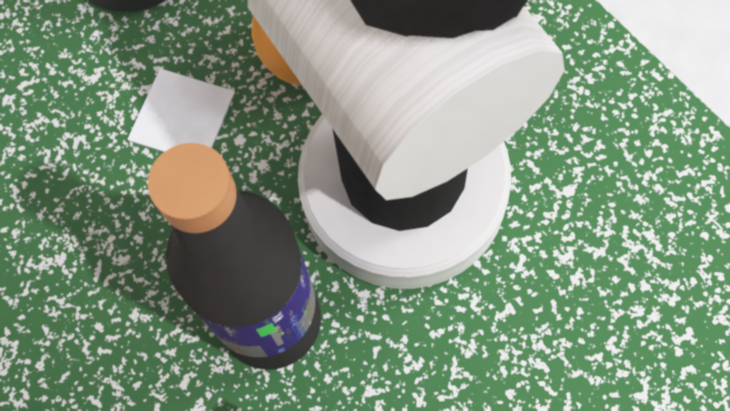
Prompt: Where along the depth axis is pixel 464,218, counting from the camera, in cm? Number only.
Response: 56.0

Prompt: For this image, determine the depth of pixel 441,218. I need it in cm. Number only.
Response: 56.0

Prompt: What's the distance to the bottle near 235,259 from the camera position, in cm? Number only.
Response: 41.1

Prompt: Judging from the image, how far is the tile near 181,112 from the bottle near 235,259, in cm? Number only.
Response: 23.7

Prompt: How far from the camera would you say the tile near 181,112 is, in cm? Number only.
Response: 62.5

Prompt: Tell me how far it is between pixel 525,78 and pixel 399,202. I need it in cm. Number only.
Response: 13.7

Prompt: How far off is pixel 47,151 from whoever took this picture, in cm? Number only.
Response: 62.3

